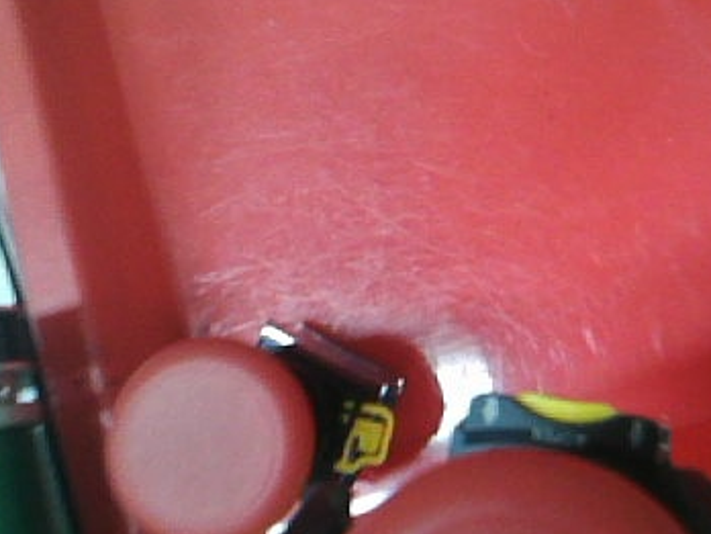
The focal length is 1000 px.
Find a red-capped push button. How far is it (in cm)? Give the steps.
Location: (211, 436)
Edge pixels: (113, 424), (310, 470)
Size in the image = √((310 − 113)² + (470 − 424)²) = 202 px
Physical size ≈ 3.7 cm
Distance from the camera = focal length × physical size / size in the image = 1000 × 3.7 / 202 = 18.3 cm
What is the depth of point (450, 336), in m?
0.26
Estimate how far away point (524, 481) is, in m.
0.09
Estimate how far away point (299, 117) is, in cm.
27.0
